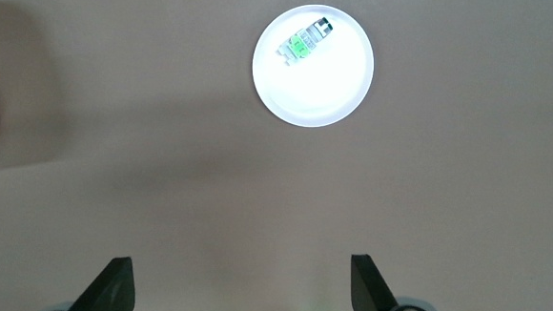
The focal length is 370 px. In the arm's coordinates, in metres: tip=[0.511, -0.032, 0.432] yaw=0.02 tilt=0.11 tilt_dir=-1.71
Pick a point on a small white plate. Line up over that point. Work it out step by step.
Small white plate: pixel (314, 93)
Spot straight below the gripper: (261, 105)
Offset right in the picture ≈ 0.083 m
Offset up in the picture ≈ 0.018 m
Picture right, in the arm's axes = (cos(yaw), sin(yaw)) = (cos(0.02), sin(0.02)) = (1.000, 0.020)
Picture up, in the arm's axes = (-sin(yaw), cos(yaw)) = (-0.020, 1.000)
Move = offset right × picture right + offset up × picture up = 0.083 × (1.000, 0.020) + 0.018 × (-0.020, 1.000) = (0.083, 0.020) m
Goal = tip + move = (0.511, -0.032) + (0.083, 0.020) = (0.594, -0.012) m
Distance to move = √(0.083² + 0.020²) = 0.085 m
Lined up before the move (within 0.02 m)? 0.085 ≥ 0.02, so no
